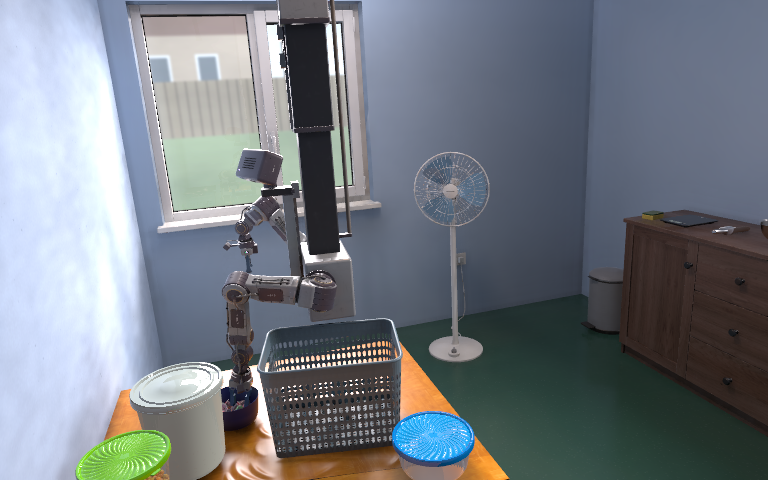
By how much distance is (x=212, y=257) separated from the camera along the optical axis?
305.0 centimetres

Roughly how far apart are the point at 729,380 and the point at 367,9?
8.644 ft

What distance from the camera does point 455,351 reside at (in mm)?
3047

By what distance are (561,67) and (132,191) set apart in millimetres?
2768

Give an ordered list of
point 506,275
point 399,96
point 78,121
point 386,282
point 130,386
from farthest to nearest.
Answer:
point 506,275 → point 386,282 → point 399,96 → point 130,386 → point 78,121

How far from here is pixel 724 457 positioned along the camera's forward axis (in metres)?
2.122

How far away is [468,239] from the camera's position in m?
3.533

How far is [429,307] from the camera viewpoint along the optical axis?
3.562 meters

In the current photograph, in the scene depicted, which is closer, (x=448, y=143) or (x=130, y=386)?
(x=130, y=386)

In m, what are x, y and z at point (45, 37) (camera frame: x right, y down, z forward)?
(-1.097, -0.656, 1.684)

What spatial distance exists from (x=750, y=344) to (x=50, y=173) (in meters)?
2.722

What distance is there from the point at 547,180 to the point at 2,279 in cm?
320.3

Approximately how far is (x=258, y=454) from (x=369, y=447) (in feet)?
1.127

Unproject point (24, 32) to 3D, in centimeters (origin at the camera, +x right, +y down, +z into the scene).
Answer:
(-103.5, -59.7, 149.6)

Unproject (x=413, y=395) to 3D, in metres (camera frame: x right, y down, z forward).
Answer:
(0.107, 0.562, 1.879)

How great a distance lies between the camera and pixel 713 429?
2298 millimetres

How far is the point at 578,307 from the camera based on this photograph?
12.081 feet

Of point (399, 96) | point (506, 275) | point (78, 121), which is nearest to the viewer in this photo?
point (78, 121)

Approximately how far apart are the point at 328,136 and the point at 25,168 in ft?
2.775

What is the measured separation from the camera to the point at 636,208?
328.7 centimetres

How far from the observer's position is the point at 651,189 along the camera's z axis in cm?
315.1

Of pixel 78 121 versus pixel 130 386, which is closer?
pixel 78 121
